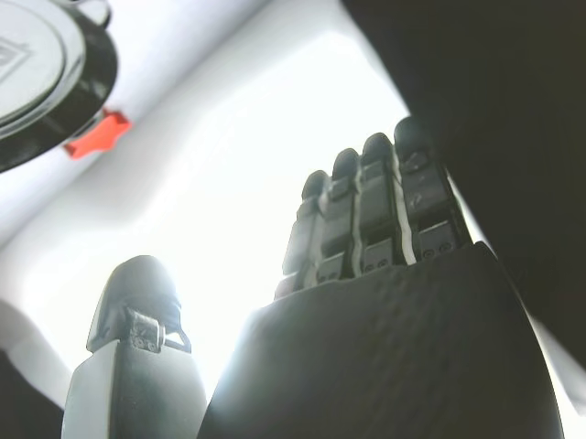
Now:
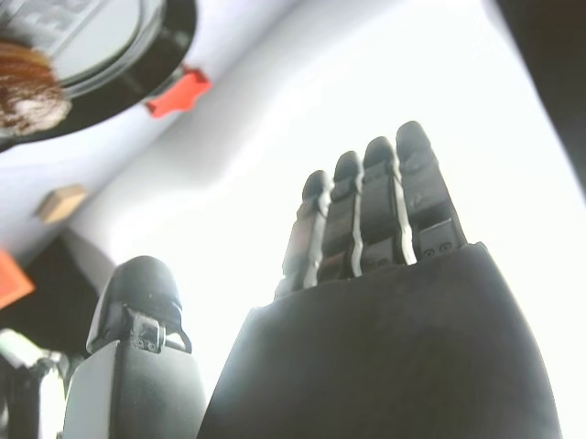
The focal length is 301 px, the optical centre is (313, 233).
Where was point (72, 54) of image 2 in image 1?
out of view
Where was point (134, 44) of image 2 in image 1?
[55, 90]
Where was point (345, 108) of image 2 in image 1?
[262, 141]
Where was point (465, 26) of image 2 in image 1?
[351, 71]
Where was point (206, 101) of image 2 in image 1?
[127, 140]
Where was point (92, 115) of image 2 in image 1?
[10, 158]
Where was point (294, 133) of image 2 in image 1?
[218, 164]
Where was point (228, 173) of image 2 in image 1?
[155, 207]
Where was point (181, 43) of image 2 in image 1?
[103, 89]
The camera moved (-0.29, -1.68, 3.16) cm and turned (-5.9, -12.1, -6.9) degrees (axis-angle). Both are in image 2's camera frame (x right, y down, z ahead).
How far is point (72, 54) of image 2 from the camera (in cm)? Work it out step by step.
Same point in image 1: out of view, so can't triangulate
Depth by eye ≈ 17.4 cm
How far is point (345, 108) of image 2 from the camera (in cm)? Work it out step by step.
Same point in image 1: (262, 141)
Lens distortion: small
With the camera's turn undone = (262, 141) rotated by (5.9, 12.1, 6.9) degrees = (339, 105)
Parallax in x = 339 − 345 = -6 px, too small to triangulate
Depth by eye ≈ 30.5 cm
